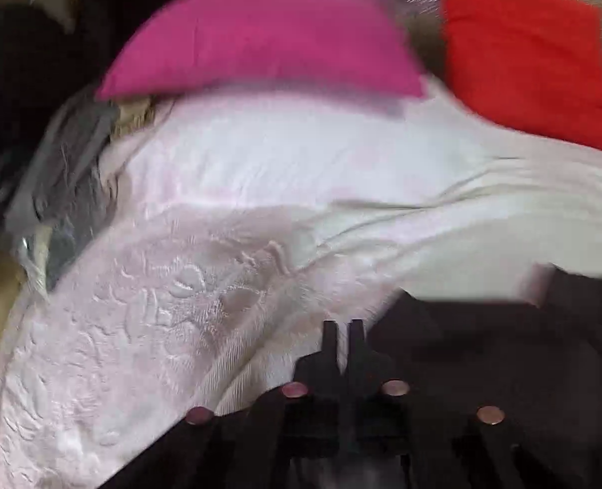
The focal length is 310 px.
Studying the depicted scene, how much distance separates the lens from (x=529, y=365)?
0.140 metres

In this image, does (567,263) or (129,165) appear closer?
(567,263)

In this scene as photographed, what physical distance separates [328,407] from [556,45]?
72.5 cm

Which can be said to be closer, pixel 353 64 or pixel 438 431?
pixel 438 431

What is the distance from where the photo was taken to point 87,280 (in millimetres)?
319

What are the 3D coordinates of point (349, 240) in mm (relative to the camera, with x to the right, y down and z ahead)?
(46, -4, 289)

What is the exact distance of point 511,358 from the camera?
14.7 cm

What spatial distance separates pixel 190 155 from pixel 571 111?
670 mm

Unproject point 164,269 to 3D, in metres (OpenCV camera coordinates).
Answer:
(-0.146, 0.026, 0.304)

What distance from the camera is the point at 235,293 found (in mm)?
263

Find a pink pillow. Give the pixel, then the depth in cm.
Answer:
(265,42), 27.4 cm

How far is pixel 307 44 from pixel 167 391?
34.6cm

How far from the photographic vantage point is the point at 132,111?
36.3 centimetres

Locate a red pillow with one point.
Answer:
(525, 57)

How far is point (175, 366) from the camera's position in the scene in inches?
8.97

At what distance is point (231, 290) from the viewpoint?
0.267m

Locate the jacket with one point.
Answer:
(565,381)

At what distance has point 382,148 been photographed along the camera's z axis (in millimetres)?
321

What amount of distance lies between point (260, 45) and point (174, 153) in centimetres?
18.2

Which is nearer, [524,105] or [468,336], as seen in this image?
[468,336]
